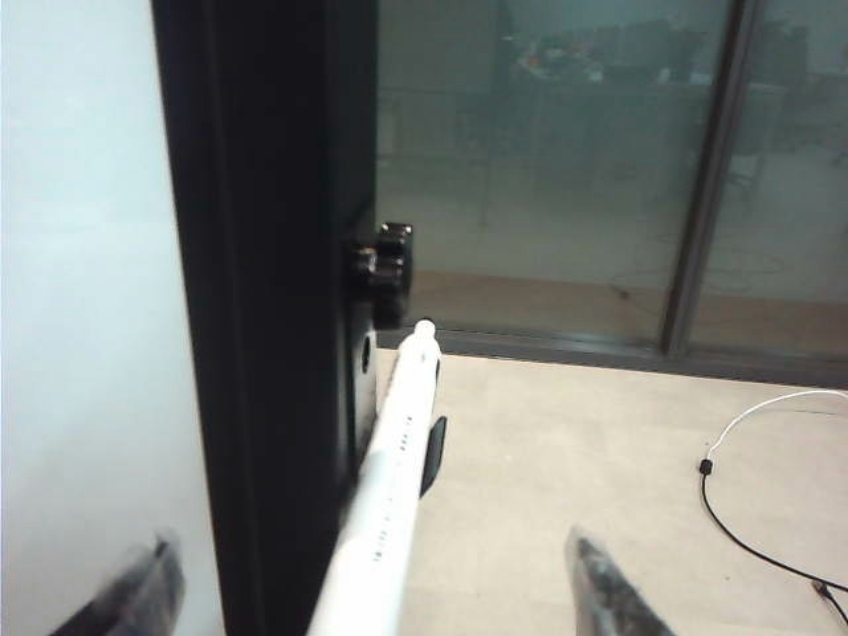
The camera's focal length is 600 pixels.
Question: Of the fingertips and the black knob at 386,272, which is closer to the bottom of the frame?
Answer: The fingertips are nearer the bottom of the frame than the black knob at 386,272.

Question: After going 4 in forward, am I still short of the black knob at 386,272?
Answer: No.

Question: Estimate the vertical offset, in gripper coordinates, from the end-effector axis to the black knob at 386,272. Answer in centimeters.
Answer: Move the gripper 3 cm up.

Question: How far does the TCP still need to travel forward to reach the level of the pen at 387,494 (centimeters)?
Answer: About 3 cm, forward only.

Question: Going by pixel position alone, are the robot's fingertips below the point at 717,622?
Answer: No.

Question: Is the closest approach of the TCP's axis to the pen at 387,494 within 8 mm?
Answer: No.

